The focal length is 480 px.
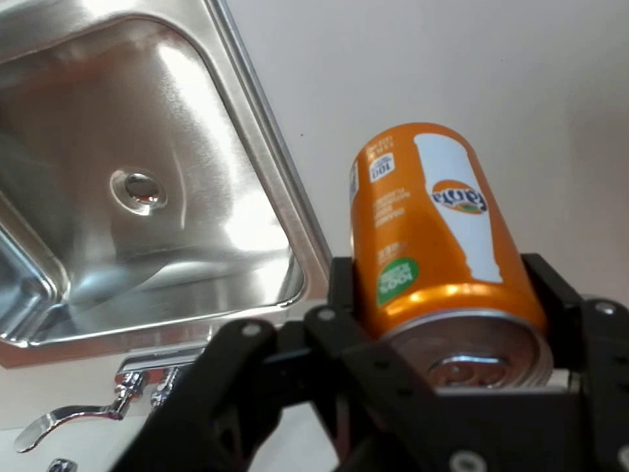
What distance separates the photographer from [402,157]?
0.173 m

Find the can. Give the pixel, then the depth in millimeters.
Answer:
(428,223), 145 millimeters

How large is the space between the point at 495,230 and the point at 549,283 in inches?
0.89

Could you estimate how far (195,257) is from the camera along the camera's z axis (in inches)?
24.08

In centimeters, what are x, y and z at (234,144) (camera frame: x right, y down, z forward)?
(-8.3, -9.7, 51.0)

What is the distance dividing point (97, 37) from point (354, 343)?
0.462m

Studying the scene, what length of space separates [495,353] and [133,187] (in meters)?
0.532

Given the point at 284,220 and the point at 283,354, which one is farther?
the point at 284,220

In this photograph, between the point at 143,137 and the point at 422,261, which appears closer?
the point at 422,261

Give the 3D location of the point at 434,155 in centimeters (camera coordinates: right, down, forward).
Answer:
(4.3, -2.9, 17.0)

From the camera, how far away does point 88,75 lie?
0.496 meters

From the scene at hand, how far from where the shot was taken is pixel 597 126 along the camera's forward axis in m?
0.346

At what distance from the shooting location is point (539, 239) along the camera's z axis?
1.353 ft

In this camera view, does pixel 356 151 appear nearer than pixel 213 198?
Yes

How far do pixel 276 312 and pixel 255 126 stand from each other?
21.2 cm

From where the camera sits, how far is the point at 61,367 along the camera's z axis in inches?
25.15

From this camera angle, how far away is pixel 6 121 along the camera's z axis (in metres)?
0.547

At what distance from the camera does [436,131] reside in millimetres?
184
